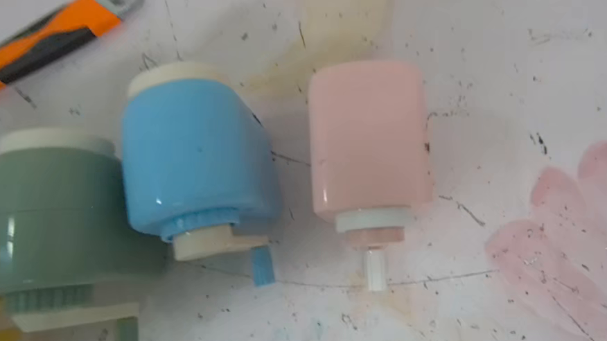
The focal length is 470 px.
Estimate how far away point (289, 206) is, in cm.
27.4
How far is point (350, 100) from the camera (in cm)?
20.4
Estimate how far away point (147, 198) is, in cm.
19.3
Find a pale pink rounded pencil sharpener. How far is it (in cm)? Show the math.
Position in the image: (365, 98)
Edges: (312, 180), (430, 171)
Span in pixels = √((430 − 312)² + (180 − 171)²) = 118 px
Real span ≈ 5.1 cm
Distance from the camera = focal length × real span ÷ span in pixels = 470 × 5.1 ÷ 118 = 20.3 cm
